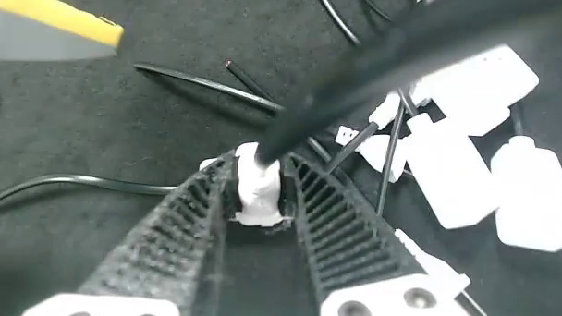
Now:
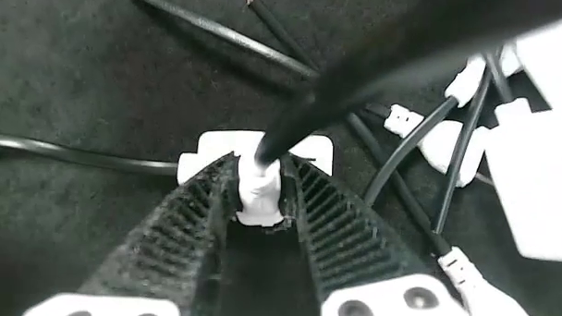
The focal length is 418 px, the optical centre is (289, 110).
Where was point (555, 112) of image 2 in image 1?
[450, 119]
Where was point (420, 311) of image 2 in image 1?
on the gripper
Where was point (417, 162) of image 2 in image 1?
[361, 168]
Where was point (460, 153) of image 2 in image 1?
[390, 157]
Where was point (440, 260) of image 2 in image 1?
hidden
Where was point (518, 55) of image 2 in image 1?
[419, 81]
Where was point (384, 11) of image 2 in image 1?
[327, 63]
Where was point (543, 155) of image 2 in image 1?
[442, 148]
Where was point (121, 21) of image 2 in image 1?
[136, 91]
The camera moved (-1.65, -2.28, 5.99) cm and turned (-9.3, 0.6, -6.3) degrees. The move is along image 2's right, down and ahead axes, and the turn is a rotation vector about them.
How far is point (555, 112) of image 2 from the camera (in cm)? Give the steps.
Same point in image 1: (450, 119)
Lens distortion: small
With the camera's turn undone = (450, 119) rotated by (9.3, -0.6, 6.3) degrees = (448, 69)
Disparity in x = 448 − 555 = -107 px
Pixels from centre = 448 − 289 = 159 px
Depth = (focal length × move right − pixels from centre × move ahead) / disparity = (418 × (-1.65) − 159 × 5.99) / (-107) = (-689.7 − 952.41) / (-107) = -1642.11 / (-107) = 15.3 cm
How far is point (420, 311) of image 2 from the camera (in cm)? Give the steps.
Same point in image 1: it moves with the camera, so can't triangulate
Depth by eye ≈ 7.3 cm
